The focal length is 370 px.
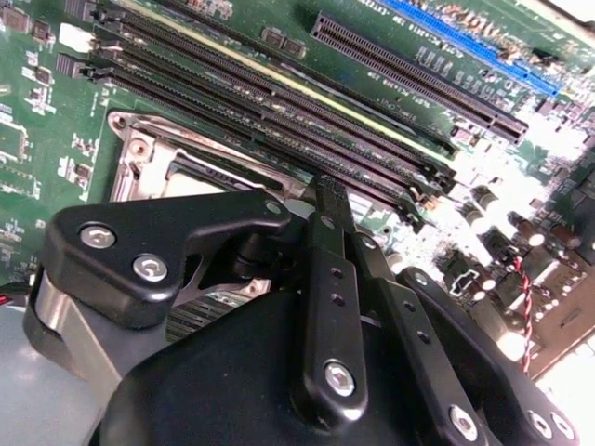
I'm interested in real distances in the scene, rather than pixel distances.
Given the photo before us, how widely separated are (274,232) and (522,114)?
0.11 m

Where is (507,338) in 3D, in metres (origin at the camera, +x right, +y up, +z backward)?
(0.095, -0.053, -0.165)

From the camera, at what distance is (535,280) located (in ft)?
0.54

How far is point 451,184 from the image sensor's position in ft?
0.46

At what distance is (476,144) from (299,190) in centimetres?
7.5

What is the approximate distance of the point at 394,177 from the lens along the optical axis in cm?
15.5

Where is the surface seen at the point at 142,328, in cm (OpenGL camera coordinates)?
(-3.0, -2.1, -7.1)

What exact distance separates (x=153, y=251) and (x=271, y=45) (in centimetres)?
9.6

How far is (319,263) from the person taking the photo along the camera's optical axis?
3.64 inches

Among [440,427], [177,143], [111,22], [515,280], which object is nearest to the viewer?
[440,427]

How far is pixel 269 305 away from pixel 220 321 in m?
0.01

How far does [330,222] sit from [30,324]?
0.276 ft

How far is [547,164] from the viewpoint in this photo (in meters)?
0.15

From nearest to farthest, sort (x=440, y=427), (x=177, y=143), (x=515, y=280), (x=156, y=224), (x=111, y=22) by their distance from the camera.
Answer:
(x=440, y=427) < (x=156, y=224) < (x=111, y=22) < (x=177, y=143) < (x=515, y=280)

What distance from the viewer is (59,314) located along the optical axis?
0.07m

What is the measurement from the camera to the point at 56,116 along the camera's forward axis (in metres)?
0.15

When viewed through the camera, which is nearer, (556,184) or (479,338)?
(479,338)

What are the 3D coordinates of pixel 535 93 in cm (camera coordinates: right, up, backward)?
(9.3, 5.0, -14.2)

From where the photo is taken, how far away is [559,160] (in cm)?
15.4

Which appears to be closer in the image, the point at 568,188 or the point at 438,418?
the point at 438,418

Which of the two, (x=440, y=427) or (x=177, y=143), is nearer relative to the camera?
(x=440, y=427)

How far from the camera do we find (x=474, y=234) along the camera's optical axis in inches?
6.75

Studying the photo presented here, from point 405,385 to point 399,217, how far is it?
9.3 centimetres
